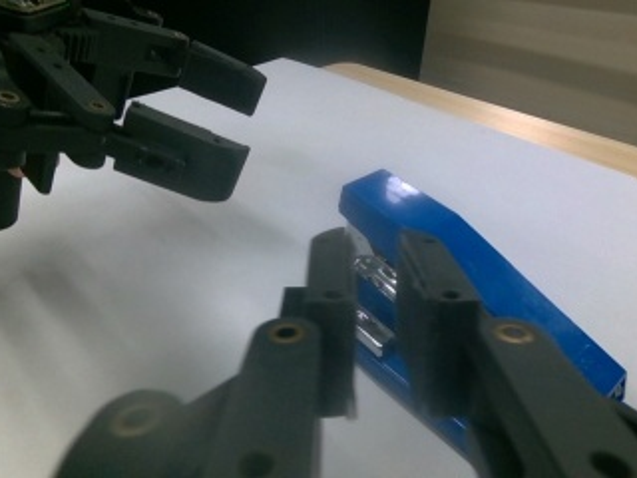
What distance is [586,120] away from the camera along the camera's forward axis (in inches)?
48.22

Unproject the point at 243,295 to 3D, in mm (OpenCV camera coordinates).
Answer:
(-35, 27, 206)

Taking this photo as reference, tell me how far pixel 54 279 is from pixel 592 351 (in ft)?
0.771

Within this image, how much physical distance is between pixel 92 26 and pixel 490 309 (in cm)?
18.8

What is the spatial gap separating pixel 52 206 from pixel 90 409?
0.165 m

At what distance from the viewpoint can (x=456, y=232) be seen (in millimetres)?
147

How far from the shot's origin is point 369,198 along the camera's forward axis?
16.0 centimetres

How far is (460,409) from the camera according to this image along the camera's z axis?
0.237 feet

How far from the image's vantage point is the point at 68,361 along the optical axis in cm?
18.0

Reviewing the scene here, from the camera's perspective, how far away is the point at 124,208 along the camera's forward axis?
10.71 inches

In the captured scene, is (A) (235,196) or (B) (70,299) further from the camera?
(A) (235,196)

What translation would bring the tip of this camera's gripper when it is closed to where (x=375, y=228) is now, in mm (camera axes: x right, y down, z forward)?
(8, -12, 46)

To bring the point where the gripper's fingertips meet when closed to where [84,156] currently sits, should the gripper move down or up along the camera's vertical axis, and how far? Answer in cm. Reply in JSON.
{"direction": "up", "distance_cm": 3.3}

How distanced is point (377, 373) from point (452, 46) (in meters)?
1.510

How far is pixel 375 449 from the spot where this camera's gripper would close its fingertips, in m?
0.070

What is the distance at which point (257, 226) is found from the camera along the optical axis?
250mm

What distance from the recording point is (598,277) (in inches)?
7.95

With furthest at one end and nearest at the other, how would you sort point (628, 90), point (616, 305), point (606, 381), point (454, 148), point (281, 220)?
point (628, 90) → point (454, 148) → point (281, 220) → point (616, 305) → point (606, 381)

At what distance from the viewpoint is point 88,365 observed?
0.178 metres

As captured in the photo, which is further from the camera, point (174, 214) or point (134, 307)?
point (174, 214)

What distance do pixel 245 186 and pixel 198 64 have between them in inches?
3.56

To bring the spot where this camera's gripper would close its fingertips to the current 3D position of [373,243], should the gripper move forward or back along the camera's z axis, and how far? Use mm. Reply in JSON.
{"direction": "forward", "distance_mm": 51}

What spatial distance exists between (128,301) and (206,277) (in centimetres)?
3.7

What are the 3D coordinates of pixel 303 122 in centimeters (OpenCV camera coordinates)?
(-1.2, -9.8, 36.5)

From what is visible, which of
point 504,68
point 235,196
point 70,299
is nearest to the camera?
point 70,299

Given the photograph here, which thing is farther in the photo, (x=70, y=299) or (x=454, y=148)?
(x=454, y=148)

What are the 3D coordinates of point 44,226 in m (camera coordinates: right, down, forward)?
(-0.162, -0.008, 0.260)
